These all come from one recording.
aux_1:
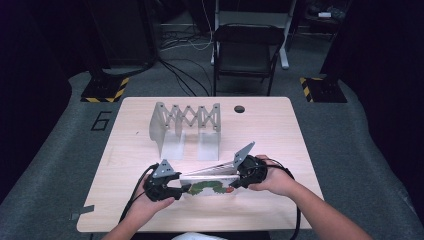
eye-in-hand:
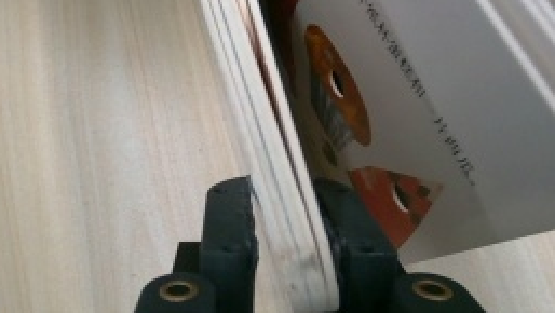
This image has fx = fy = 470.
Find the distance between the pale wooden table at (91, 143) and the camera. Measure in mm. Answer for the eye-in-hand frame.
197
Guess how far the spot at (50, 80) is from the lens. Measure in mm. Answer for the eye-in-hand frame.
206
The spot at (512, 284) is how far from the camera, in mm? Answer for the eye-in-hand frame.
178
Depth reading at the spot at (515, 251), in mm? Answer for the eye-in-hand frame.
182
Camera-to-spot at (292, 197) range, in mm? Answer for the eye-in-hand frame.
81
